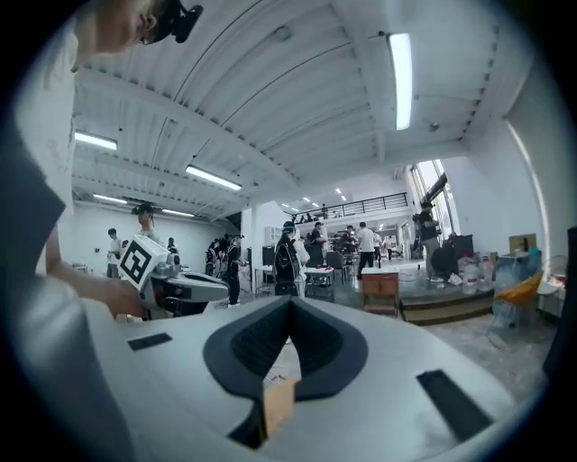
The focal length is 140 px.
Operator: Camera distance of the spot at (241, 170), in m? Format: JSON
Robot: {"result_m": 2.964}
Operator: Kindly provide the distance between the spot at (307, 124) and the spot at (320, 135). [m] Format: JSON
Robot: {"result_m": 0.358}
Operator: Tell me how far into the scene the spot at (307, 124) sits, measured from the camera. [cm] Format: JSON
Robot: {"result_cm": 179.1}
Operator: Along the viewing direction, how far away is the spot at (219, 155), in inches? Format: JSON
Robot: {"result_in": 93.6}
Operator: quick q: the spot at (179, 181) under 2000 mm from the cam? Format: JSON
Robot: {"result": false}
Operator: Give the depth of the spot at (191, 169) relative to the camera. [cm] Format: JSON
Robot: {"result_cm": 203.8}
